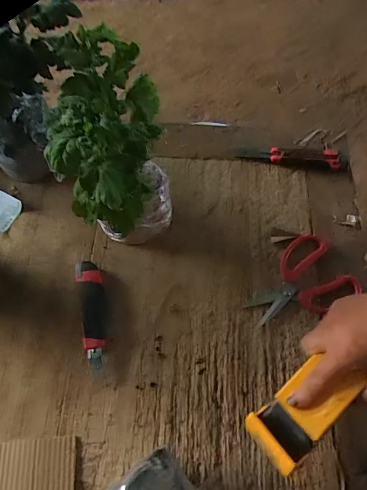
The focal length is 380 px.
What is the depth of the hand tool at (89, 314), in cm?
57.4
